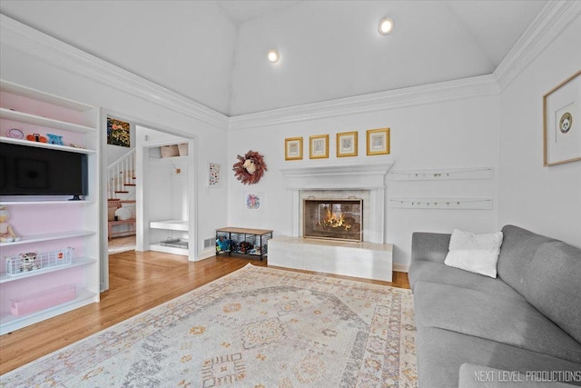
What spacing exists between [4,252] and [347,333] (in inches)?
119

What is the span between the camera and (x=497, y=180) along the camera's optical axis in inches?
125

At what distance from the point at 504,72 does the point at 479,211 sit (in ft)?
5.42

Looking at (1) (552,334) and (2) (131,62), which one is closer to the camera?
(1) (552,334)

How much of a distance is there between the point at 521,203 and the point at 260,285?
115 inches

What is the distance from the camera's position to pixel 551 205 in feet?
6.80

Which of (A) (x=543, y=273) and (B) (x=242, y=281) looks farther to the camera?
(B) (x=242, y=281)

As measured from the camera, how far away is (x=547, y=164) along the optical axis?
6.86ft

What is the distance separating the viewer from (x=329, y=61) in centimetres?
350

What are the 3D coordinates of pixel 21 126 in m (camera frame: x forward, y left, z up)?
(2.29, 2.43, 0.61)

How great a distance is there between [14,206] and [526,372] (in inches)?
146

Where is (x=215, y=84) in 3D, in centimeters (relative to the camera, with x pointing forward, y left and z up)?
(402, 119, 173)

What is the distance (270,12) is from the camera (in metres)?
3.19

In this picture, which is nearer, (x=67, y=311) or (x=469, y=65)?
(x=67, y=311)

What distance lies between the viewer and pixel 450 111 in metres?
3.38

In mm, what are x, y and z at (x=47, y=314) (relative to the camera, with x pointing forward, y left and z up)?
(2273, 2177, -1083)

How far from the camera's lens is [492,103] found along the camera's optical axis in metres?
3.18

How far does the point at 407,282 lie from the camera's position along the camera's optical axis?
3.17m

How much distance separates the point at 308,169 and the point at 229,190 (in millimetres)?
1736

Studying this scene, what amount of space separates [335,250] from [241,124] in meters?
2.86

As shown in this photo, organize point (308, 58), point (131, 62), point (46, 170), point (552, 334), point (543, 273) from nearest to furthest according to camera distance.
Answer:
point (552, 334)
point (543, 273)
point (46, 170)
point (131, 62)
point (308, 58)

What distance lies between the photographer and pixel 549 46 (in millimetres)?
2115

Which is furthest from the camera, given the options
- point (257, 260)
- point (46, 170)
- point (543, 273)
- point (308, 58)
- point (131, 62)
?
point (257, 260)
